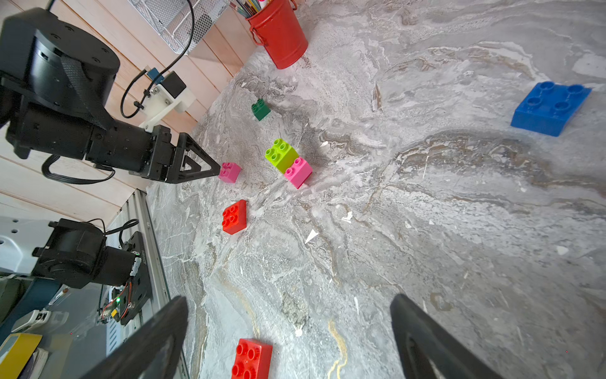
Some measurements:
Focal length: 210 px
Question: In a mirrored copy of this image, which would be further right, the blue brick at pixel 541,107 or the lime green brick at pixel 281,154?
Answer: the lime green brick

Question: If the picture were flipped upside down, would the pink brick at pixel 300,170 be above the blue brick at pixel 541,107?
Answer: yes

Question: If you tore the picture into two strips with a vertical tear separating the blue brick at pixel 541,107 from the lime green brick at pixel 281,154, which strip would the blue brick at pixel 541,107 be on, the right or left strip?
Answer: right

